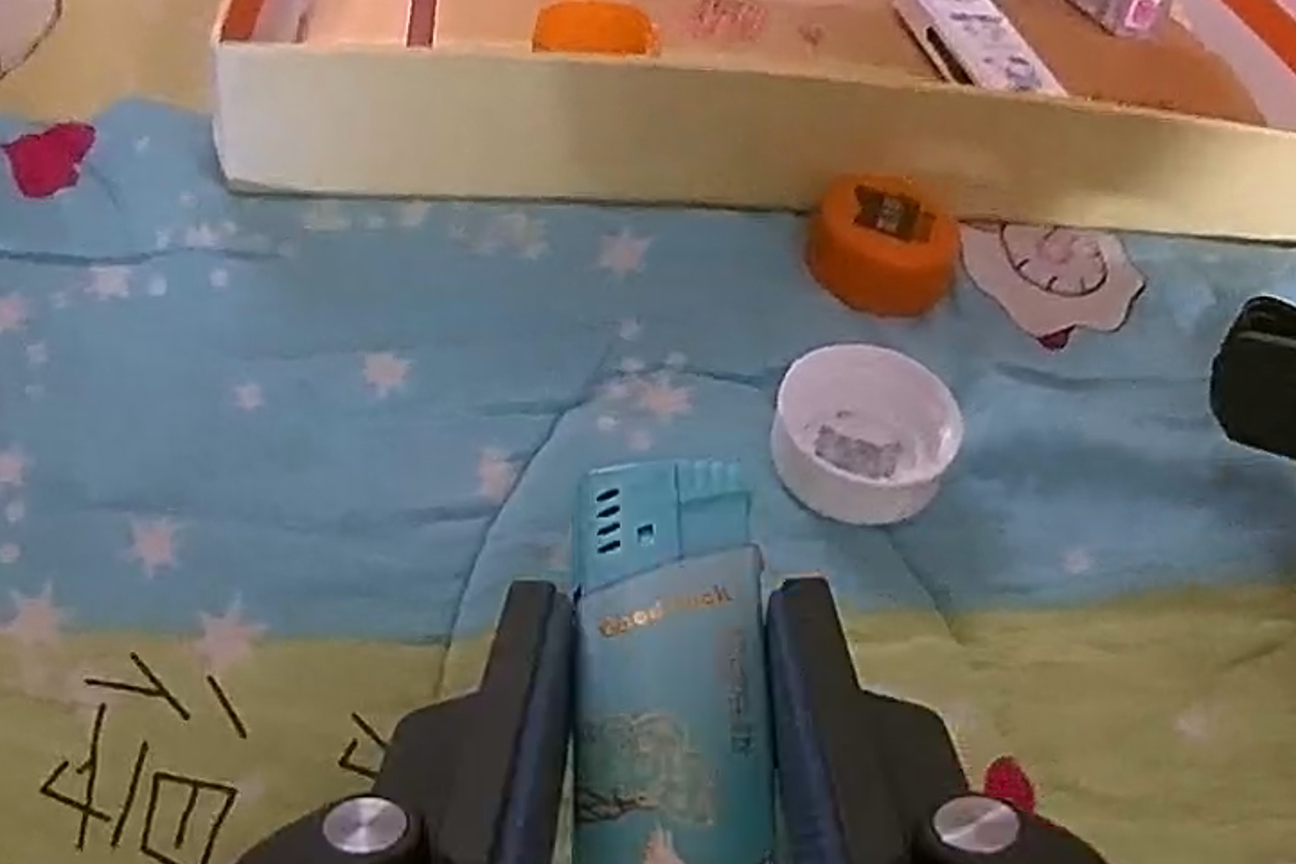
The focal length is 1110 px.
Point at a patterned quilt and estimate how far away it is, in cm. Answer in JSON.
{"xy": [256, 405], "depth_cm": 16.8}
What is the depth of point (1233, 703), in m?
0.15
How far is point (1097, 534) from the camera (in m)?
0.18
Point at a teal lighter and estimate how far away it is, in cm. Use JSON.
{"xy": [682, 845], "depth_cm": 10.2}
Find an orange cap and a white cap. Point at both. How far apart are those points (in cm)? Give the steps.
Orange cap: pixel (879, 243), depth ≈ 21.0 cm
White cap: pixel (867, 432), depth ≈ 17.4 cm
Gap across the image ≈ 3.4 cm
Depth gap = 21.0 − 17.4 = 3.6 cm
Total distance = √(gap across the image² + depth gap²) = √(3.4² + 3.6²) = 5.0 cm
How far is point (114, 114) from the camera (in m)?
0.22
